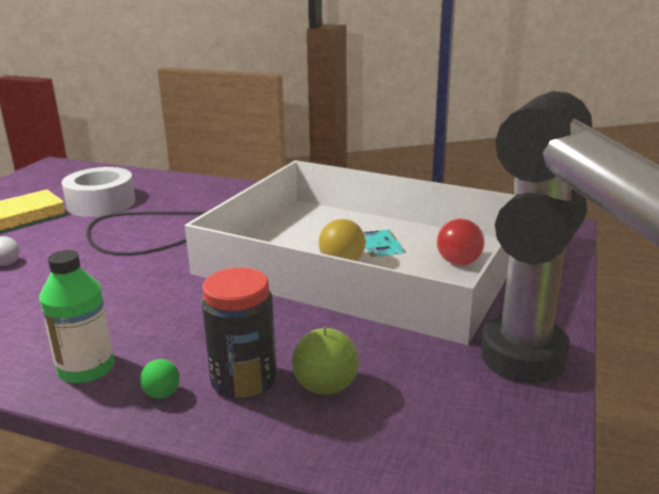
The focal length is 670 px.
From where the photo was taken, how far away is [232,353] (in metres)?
0.666

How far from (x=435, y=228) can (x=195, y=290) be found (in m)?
0.393

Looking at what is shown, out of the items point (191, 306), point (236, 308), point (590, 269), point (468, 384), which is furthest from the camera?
point (590, 269)

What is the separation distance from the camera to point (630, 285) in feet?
8.717

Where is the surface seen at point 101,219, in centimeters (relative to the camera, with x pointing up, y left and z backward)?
(4.5, 38.0, -112.3)

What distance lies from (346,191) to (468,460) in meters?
0.594

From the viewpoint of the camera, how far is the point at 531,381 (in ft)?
2.325

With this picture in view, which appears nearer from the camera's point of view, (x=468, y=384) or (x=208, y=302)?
(x=208, y=302)

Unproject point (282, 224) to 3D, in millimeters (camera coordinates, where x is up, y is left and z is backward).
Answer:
(37, 77, -1089)

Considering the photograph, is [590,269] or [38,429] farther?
[590,269]

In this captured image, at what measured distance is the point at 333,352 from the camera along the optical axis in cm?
67.0

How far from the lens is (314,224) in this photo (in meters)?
1.088

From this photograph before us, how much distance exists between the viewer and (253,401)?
69.3 cm

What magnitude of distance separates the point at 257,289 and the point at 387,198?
48.1cm

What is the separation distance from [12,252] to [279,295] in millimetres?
398

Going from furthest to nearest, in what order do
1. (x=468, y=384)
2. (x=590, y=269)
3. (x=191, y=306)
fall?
(x=590, y=269), (x=191, y=306), (x=468, y=384)

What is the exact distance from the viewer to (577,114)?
625 mm

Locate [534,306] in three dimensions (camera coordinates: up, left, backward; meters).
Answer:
(-0.061, -0.210, -0.691)

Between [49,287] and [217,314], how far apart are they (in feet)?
0.602

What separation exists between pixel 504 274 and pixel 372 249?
0.198 m

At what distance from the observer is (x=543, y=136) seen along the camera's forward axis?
0.606 meters

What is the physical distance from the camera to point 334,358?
66.8 cm

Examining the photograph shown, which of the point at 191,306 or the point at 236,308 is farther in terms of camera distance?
the point at 191,306
